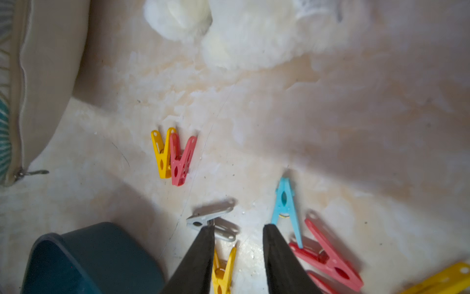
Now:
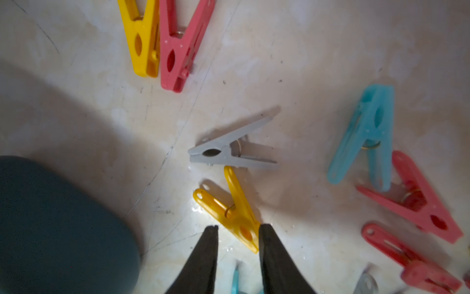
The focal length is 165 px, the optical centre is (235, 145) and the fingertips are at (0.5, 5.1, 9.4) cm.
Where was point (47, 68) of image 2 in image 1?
[124, 174]
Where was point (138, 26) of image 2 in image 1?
[161, 155]
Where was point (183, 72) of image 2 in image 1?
[182, 175]
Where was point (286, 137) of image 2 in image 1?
[241, 208]
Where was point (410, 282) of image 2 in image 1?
out of view
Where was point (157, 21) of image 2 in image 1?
[169, 152]
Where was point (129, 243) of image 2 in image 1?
[159, 278]
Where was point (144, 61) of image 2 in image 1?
[164, 171]
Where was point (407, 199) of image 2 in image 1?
[320, 254]
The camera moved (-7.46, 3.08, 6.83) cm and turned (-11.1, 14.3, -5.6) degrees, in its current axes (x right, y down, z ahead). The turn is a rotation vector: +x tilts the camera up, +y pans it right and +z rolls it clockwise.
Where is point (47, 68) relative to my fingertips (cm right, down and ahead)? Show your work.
In image 1: (124, 174)
Lens distortion: small, but non-square pixels can throw off triangulation
Estimated depth ~ 11.9 cm
Right of the camera ~ -13.7 cm
Down from the camera ~ -5.2 cm
From the fingertips = (right, down, depth) - fingertips = (-13.7, -5.2, 11.9) - (0.5, 5.1, 9.4) = (-14.2, -10.3, 2.5) cm
Between the fingers? no
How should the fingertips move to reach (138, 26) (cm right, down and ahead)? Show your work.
In image 1: (161, 155)
Lens distortion: small, but non-square pixels can throw off triangulation
Estimated depth ~ 9.5 cm
Right of the camera ~ -5.7 cm
Down from the camera ~ -6.4 cm
From the fingertips = (right, down, depth) - fingertips = (-5.7, -6.4, 9.5) - (0.5, 5.1, 9.4) = (-6.2, -11.5, 0.1) cm
Between the fingers? no
